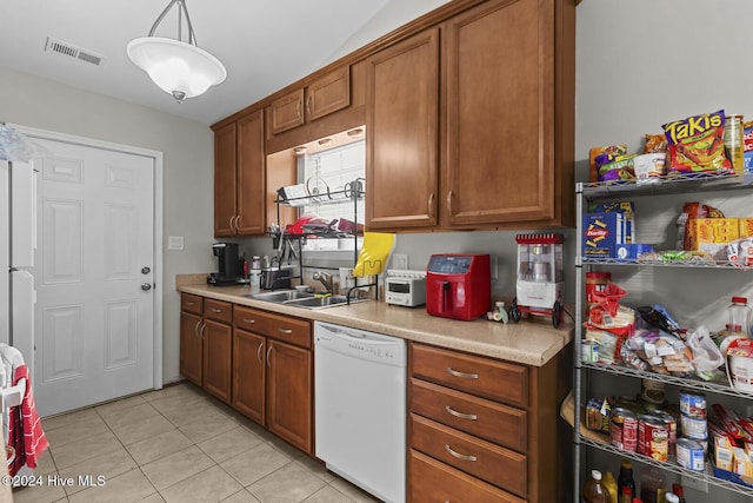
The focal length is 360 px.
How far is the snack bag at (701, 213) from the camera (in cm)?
137.2
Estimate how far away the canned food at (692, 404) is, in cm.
122.6
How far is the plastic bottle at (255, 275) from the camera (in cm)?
323.2
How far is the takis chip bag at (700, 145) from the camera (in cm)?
121.5
